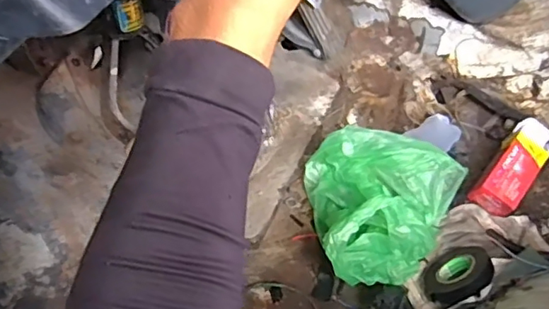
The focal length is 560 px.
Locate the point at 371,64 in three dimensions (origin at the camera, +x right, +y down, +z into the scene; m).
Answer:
(0.138, -0.127, 0.792)

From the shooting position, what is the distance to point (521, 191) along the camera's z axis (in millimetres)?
589

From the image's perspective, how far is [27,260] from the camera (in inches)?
18.72

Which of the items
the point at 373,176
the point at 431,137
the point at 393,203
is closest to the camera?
the point at 393,203

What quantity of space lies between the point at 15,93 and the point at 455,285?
18.33 inches

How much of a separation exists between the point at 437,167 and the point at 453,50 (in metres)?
0.287

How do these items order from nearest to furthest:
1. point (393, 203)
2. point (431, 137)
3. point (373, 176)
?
point (393, 203), point (373, 176), point (431, 137)

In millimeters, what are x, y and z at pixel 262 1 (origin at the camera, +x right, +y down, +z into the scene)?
(-5, -65, 237)

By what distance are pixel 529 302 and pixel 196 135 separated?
33.2cm

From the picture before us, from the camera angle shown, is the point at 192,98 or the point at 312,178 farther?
the point at 312,178

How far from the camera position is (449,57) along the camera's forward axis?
783 millimetres

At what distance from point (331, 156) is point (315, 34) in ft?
0.781

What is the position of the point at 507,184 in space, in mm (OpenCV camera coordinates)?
(247, 32, 589)

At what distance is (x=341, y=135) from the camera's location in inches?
23.33

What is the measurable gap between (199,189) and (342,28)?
0.643 metres

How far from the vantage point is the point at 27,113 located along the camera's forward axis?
1.823 ft

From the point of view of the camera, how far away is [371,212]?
50.2 cm

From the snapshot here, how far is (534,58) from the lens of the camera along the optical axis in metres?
0.724

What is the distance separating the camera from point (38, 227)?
19.37 inches

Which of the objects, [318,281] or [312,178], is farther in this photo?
[312,178]

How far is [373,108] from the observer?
0.736 metres

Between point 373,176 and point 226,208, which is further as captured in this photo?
point 373,176

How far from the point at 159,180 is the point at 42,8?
0.306 feet
